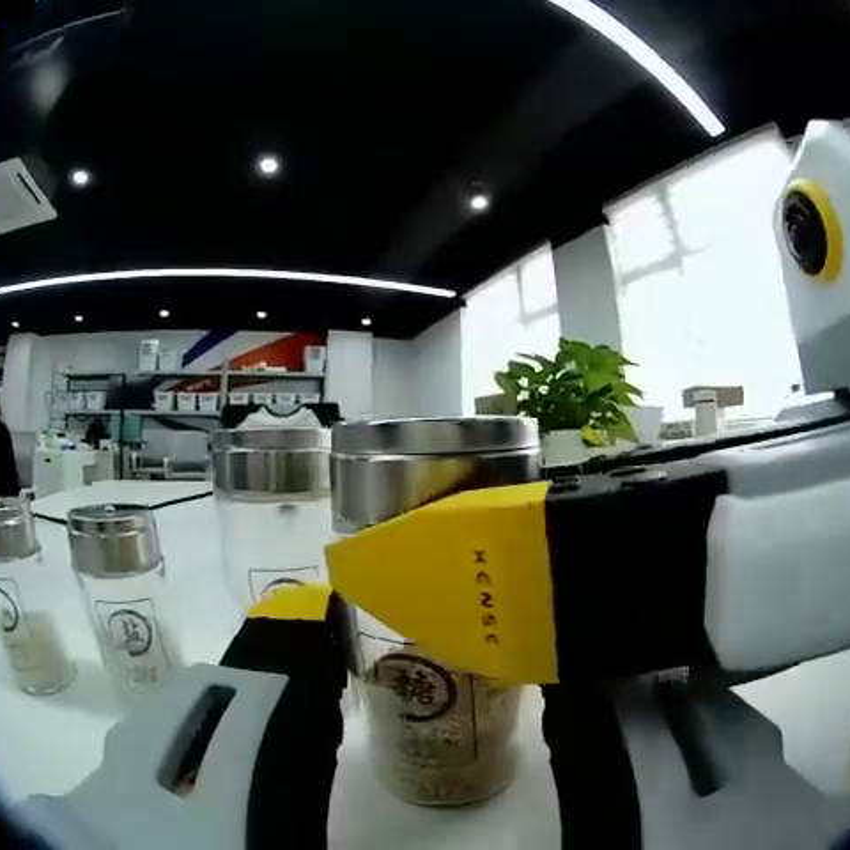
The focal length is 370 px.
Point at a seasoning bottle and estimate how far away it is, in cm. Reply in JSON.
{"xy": [441, 721], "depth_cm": 7.2}
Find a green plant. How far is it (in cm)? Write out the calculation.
Location: (579, 388)
Opposite edges: (562, 429), (578, 341)
Size in the image = √((578 − 562)² + (429 − 341)²) = 89 px
Real size ≈ 21.8 cm
Depth = focal length × real size / size in the image = 370 × 21.8 / 89 = 90.6 cm
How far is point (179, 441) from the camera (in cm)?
390.7
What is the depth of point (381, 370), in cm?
545.9
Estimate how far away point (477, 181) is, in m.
2.605
